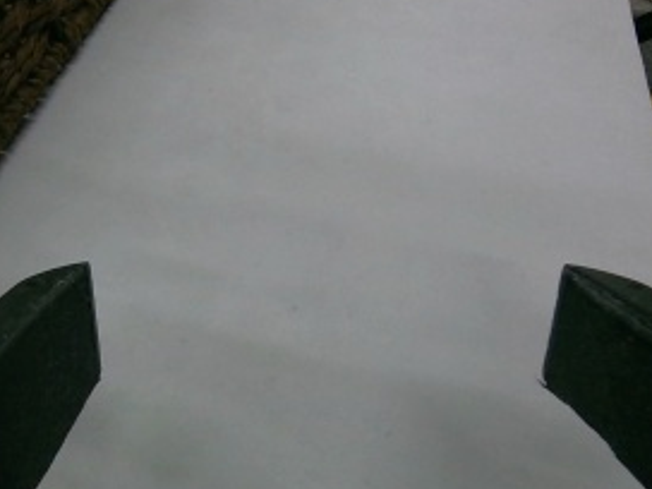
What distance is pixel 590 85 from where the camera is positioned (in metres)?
0.186

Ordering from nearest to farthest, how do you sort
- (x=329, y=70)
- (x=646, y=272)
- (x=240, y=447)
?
(x=240, y=447), (x=646, y=272), (x=329, y=70)

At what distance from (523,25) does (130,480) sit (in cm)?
19.9

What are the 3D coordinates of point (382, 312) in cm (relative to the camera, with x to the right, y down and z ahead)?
(1.3, 1.7, 13.0)

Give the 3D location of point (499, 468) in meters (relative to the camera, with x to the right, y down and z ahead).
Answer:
(0.036, 0.047, 0.113)

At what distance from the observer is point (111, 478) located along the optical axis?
102 millimetres

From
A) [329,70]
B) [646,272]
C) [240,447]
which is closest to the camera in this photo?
[240,447]

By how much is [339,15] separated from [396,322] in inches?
4.92

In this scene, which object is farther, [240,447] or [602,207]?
[602,207]

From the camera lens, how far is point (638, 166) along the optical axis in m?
0.167

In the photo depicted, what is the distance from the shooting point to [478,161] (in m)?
0.162

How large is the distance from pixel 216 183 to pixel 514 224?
0.275 feet

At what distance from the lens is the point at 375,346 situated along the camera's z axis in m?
0.125

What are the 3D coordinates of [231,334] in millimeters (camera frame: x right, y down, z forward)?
(-23, 21, 123)

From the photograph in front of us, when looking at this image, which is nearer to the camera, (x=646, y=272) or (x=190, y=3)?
(x=646, y=272)

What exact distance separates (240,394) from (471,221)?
79mm

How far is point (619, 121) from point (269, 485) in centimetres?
15.6

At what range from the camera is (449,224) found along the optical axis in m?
0.147

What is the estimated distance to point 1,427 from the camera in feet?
0.191

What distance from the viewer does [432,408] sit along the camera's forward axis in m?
0.118

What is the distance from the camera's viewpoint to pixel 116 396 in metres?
0.112

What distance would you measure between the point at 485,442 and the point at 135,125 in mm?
129

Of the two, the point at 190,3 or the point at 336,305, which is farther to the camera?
the point at 190,3
